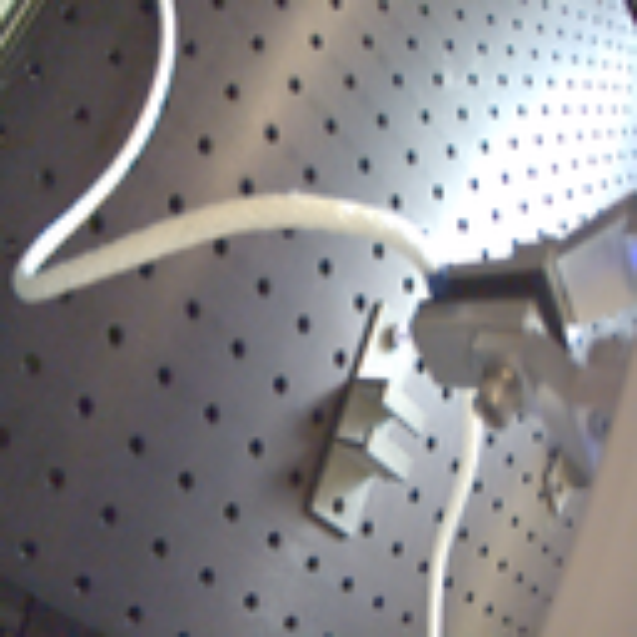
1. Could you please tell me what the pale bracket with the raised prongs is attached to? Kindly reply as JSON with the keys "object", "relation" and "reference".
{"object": "pale bracket with raised prongs", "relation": "on", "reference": "surface with rows of small holes"}
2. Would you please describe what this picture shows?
A slightly blurry close-up shows a grey surface dotted with rows of holes, with a pale pronged bracket mounted on it, a curving white cable, and a grey mechanical part at the right, under a bright glare.
3. How far back from the lens is the metal bracket at (365,450)?
0.241 m
4. how far apart the metal bracket at (365,450) and point (146,360)
0.104 m
5. Quick check: how far is point (106,106) from point (335,136)?
0.119 m
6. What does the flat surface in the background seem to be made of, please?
Perforated metal, it seems
7. how far between point (490,350) and point (236,539)
0.160 m
